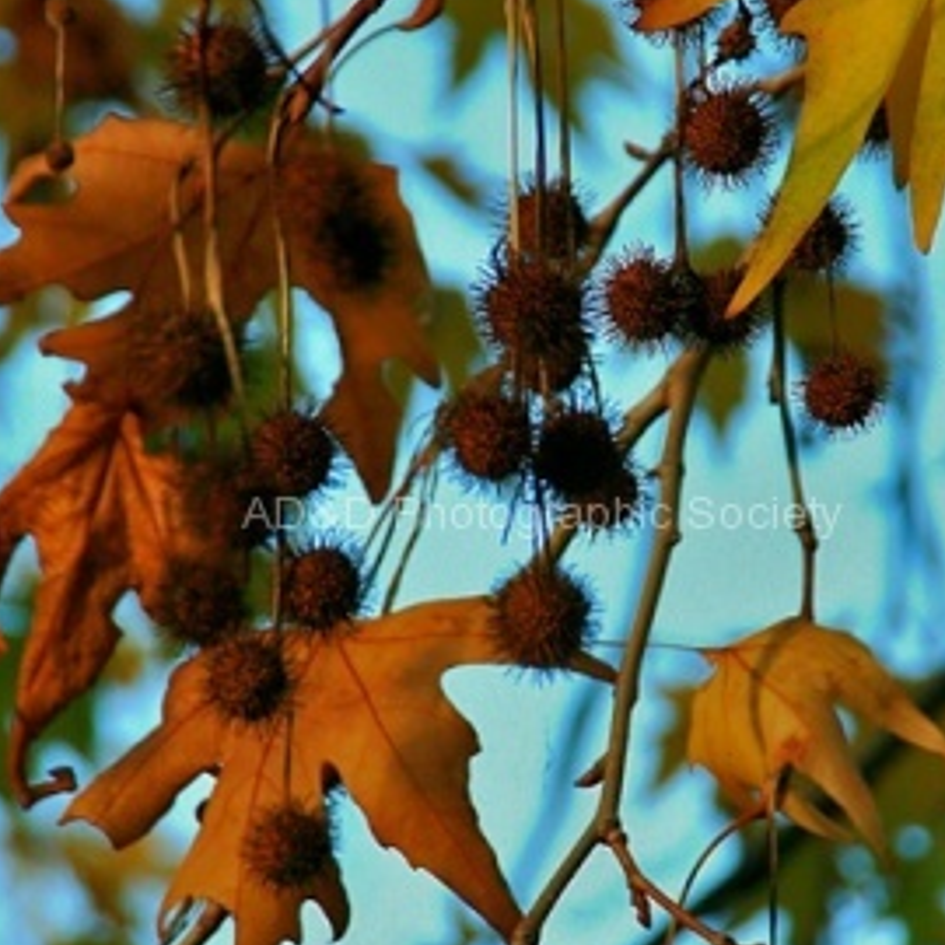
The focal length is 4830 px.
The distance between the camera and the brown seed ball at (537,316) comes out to 1003 mm.
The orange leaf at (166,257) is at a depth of 1122 mm.
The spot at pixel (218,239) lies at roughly 1100 mm from the camera.
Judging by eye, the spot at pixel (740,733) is 1096 mm from the camera.
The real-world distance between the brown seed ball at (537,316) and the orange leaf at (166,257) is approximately 148 mm.
